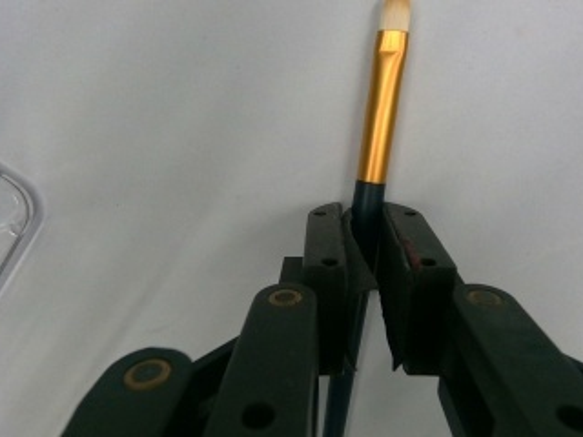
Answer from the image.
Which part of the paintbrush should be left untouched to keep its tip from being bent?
The pale bristles
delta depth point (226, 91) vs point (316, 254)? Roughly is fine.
About 27 mm
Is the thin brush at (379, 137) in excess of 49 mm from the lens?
Yes
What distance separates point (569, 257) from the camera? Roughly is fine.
About 103 mm
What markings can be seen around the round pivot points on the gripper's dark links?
Brassy, gold-brown rings are visible around some of the pivots.
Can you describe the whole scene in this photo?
A black robotic gripper is positioned around a slim paintbrush with a dark handle, a gold-coloured metal collar and pale bristles. The brush is over a plain whitish surface. Part of a clear plastic item shows at the left edge.
